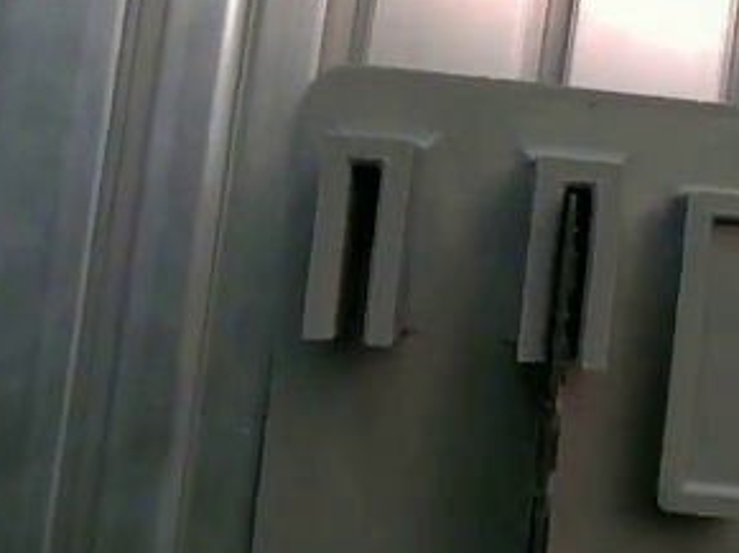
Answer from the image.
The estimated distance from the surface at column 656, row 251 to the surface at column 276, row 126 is 3.0 in.
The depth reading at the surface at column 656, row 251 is 7.4 in.
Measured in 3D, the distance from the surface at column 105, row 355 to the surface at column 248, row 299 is 1.2 in.
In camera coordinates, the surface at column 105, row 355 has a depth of 8.0 in.
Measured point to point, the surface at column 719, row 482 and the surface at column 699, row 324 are 1.2 in apart.
